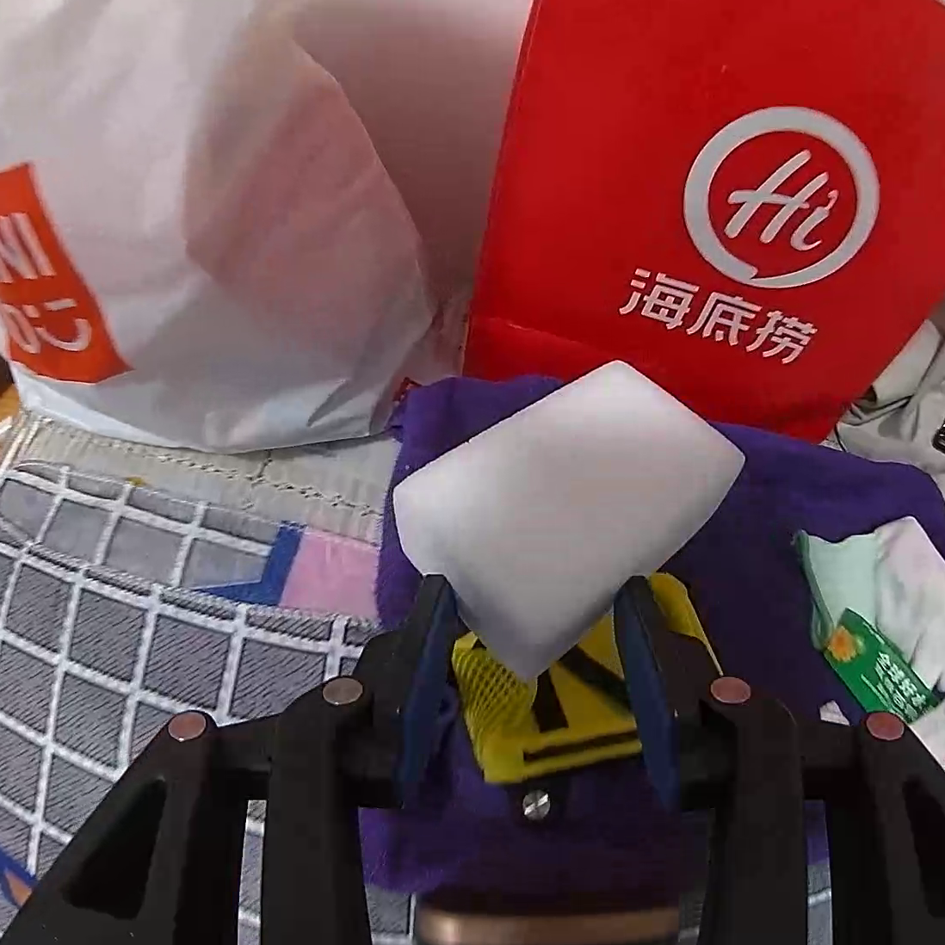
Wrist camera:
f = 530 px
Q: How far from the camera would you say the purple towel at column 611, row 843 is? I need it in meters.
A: 0.161 m
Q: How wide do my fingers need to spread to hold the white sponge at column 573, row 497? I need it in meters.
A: 0.047 m
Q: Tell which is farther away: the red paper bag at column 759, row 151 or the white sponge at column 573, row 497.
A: The red paper bag
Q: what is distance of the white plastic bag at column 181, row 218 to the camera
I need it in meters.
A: 0.101 m
